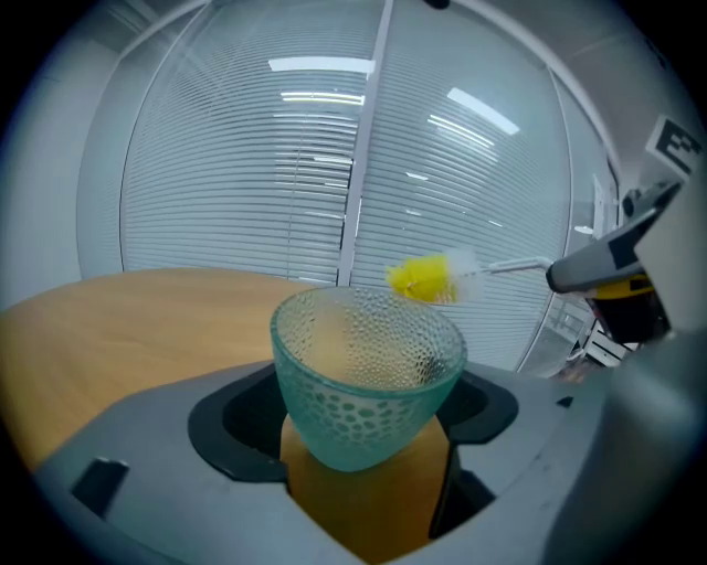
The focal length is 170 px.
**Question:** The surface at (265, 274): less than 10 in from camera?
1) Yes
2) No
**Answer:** 2) No

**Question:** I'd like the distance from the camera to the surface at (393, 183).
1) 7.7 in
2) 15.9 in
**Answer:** 2) 15.9 in

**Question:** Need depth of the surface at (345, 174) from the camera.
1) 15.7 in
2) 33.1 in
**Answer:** 1) 15.7 in

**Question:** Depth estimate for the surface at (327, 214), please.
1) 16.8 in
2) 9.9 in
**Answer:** 1) 16.8 in

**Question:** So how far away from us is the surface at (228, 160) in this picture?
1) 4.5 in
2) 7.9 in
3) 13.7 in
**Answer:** 3) 13.7 in

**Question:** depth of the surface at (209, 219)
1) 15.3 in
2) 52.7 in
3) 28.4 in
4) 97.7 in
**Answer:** 1) 15.3 in

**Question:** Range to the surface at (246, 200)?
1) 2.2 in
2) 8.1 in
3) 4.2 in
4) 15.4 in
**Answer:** 4) 15.4 in

